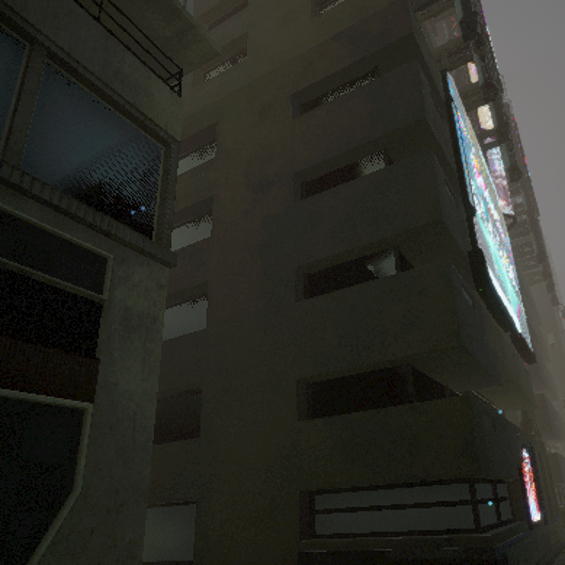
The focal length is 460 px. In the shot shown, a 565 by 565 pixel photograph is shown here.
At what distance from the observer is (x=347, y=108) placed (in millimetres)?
13321

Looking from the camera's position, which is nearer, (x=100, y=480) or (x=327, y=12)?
(x=100, y=480)

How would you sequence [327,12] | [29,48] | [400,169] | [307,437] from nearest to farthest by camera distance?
[29,48], [307,437], [400,169], [327,12]

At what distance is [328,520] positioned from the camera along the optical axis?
9.66 metres

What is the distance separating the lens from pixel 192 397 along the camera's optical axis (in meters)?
13.6

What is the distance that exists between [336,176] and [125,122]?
5.72 meters

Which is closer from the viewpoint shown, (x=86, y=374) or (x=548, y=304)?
(x=86, y=374)

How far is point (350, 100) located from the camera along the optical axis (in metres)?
13.4

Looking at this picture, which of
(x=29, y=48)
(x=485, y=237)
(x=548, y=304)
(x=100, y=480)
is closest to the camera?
(x=100, y=480)

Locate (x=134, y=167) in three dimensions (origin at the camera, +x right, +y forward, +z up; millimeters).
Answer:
(-2732, 9615, 2131)

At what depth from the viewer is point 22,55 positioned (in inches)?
329

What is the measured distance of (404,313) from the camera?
9.90 m

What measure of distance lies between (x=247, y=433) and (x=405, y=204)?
6.70 metres

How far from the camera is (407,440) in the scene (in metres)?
8.79

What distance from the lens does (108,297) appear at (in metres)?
7.97

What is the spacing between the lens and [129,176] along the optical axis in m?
9.45

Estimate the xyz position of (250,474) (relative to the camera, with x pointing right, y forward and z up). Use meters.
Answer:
(-0.72, 10.73, -4.50)

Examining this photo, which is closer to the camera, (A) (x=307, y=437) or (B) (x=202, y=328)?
(A) (x=307, y=437)

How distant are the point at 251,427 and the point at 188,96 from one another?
15.5 metres

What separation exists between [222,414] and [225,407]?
0.64ft

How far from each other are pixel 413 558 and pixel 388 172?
28.4 ft

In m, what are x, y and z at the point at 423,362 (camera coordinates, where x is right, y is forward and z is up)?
(3.14, 9.87, -1.78)

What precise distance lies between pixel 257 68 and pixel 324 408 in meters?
14.1
